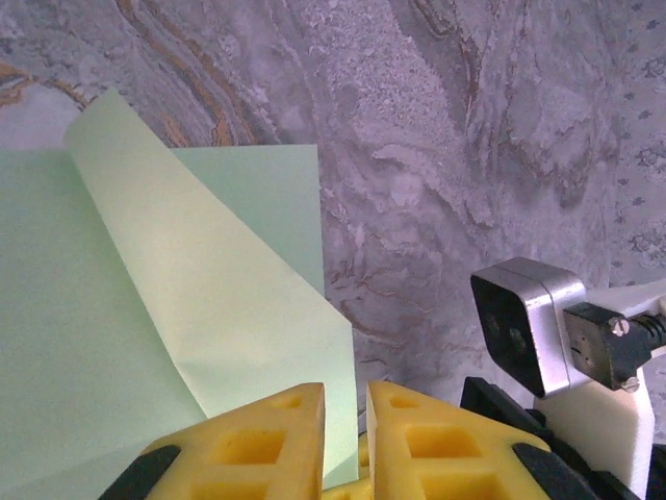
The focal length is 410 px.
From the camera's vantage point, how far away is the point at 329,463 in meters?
0.142

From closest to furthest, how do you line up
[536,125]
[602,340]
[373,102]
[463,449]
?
[463,449], [602,340], [373,102], [536,125]

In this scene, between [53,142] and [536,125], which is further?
[536,125]

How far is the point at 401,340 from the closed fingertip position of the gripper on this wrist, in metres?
0.101

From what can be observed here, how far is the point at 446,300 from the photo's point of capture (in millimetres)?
218

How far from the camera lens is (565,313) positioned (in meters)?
0.129

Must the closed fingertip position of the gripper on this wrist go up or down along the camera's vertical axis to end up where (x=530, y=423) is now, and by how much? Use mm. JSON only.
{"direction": "down", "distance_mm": 33}

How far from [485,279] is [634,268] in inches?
21.01

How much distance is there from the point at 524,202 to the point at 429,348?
0.142 metres

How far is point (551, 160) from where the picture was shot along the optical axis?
1.046 ft

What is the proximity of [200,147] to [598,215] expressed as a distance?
18.31 inches

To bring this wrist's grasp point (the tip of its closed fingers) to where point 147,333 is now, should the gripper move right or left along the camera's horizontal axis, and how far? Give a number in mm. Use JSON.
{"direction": "left", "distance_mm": 51}

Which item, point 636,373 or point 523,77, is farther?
point 523,77

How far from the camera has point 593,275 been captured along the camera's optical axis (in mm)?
451

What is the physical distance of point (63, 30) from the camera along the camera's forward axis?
0.289 ft

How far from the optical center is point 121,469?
0.104 meters

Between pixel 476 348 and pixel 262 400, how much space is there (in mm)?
197

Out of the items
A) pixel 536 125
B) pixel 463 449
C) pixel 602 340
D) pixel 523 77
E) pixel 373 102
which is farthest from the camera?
pixel 536 125

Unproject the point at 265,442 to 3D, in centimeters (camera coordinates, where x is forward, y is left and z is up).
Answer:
(7.1, 1.3, -3.3)

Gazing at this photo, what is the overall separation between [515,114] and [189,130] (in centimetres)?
22.5

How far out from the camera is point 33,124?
8.6 cm

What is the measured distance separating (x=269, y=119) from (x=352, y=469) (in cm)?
12.5

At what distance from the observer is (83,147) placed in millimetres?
89

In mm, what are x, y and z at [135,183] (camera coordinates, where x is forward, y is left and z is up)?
(91, 46, 15)

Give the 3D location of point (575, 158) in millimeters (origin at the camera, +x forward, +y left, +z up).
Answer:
(367, -216, 83)

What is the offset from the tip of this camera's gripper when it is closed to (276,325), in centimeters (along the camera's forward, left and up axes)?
(2.3, 1.9, 1.4)

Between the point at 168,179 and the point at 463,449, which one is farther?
the point at 168,179
